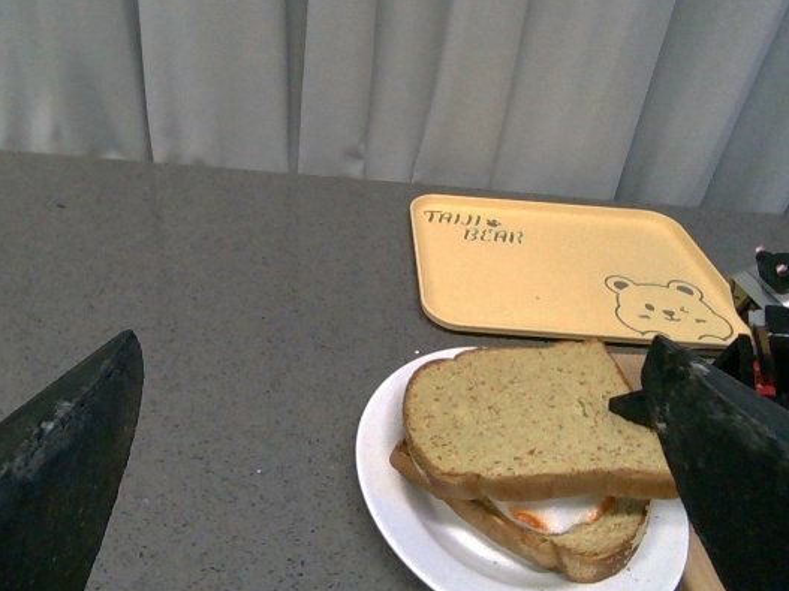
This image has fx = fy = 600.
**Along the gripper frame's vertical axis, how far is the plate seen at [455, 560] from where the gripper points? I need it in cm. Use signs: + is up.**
-24.7

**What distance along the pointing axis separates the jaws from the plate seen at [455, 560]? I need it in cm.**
11.6

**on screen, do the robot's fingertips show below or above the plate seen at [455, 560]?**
above

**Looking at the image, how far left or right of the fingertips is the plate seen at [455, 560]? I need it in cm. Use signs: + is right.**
5.7

